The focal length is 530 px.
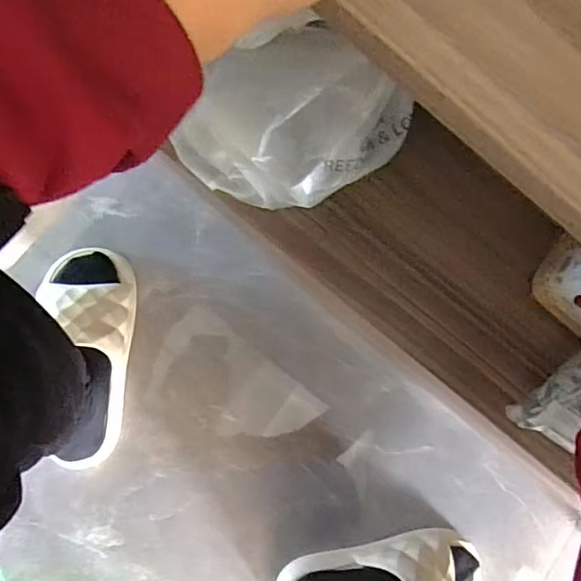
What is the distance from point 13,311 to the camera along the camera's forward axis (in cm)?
34.6

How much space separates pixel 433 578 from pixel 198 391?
0.352m

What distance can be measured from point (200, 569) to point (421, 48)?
2.061 ft

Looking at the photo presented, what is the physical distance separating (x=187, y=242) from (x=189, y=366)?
0.512ft

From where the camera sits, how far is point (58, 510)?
0.605 meters

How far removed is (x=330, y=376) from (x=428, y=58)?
50.7cm

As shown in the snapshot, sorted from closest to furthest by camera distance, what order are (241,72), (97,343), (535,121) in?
(535,121), (241,72), (97,343)

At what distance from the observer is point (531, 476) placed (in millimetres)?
705

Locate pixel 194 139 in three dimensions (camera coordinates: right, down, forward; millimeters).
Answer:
(-100, -157, 558)

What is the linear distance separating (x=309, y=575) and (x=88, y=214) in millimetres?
514

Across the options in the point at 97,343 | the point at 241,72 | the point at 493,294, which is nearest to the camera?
the point at 241,72

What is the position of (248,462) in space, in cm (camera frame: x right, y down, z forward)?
(-5.1, 21.1, 65.4)

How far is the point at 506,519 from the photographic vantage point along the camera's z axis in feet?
2.324

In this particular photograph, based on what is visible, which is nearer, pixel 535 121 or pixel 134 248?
pixel 535 121

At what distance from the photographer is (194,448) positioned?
0.645m

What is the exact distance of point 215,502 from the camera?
0.645 metres

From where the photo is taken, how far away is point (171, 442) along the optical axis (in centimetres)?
64.1

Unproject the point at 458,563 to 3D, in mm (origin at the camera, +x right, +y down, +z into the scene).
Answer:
(206, 334, 653)

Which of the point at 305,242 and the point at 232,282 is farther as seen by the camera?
the point at 232,282

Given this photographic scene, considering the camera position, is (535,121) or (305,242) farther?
(305,242)

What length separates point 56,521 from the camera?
1.984ft

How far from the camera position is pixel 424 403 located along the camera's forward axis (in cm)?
70.3

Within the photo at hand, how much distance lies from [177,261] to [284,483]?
0.308m
